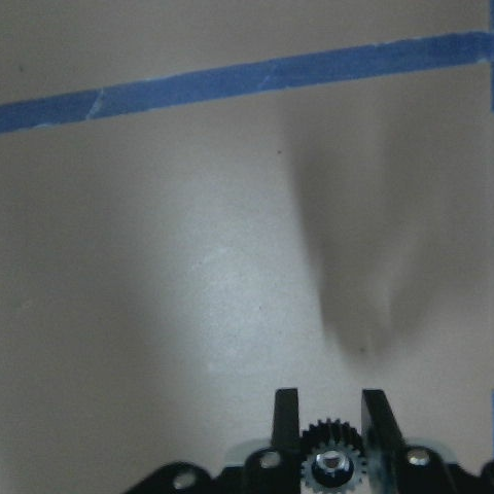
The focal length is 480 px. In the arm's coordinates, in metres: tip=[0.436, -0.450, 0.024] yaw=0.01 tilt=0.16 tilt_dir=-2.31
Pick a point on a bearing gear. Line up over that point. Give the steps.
Bearing gear: pixel (331, 445)
Where the gripper would land: (329, 419)
Offset right in the image ≈ 0.001 m
Offset up in the image ≈ -0.004 m
Image right, in the arm's axes = (cos(yaw), sin(yaw)) = (cos(0.01), sin(0.01)) = (1.000, 0.010)
Image up, in the arm's axes = (-sin(yaw), cos(yaw)) = (-0.010, 1.000)
Move = offset right × image right + offset up × image up = 0.001 × (1.000, 0.010) + (-0.004) × (-0.010, 1.000) = (0.001, -0.004) m
Goal = tip + move = (0.436, -0.450) + (0.001, -0.004) = (0.437, -0.454) m
Distance to move = √(0.001² + (-0.004)²) = 0.004 m
Lined up already (within 0.02 m)? 0.004 < 0.02, so yes
